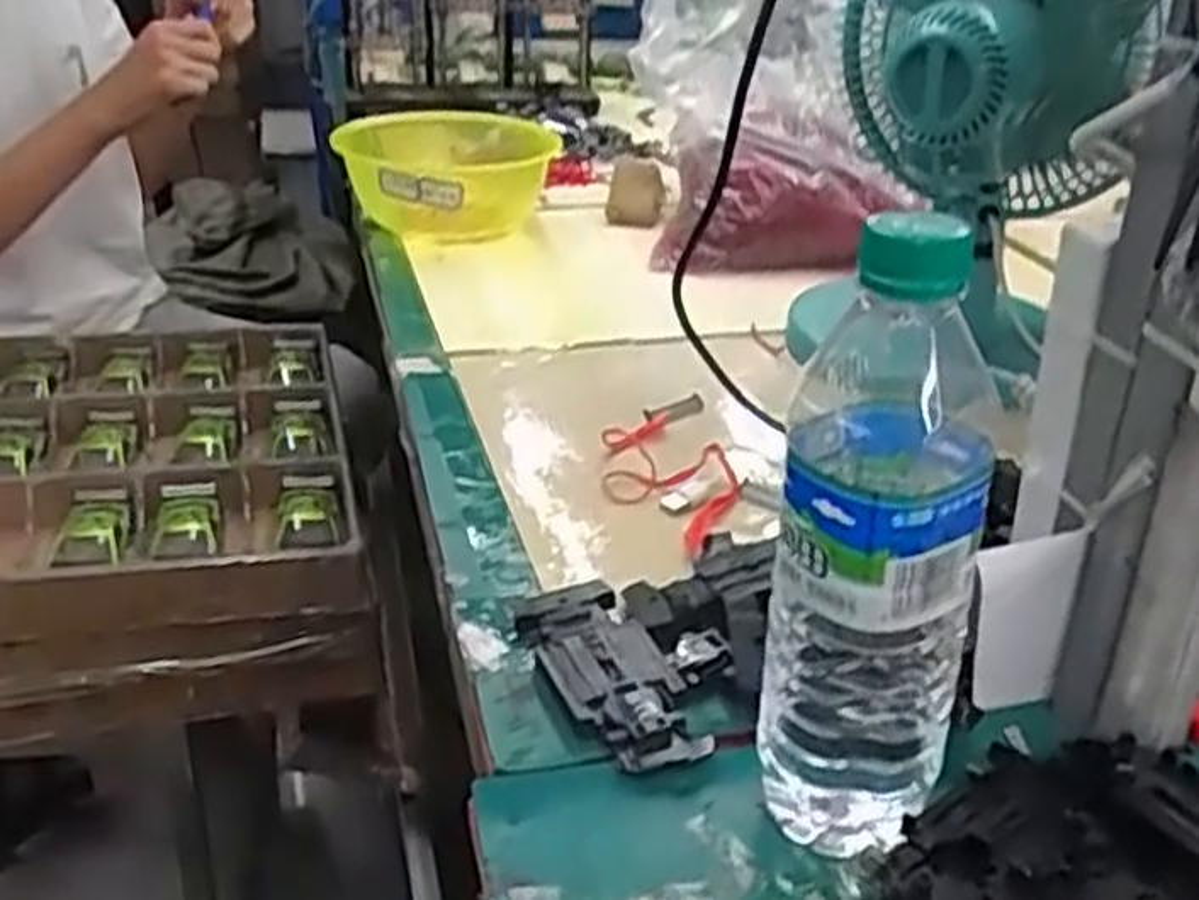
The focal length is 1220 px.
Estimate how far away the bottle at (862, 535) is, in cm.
40.8
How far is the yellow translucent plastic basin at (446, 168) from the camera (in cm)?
107.3
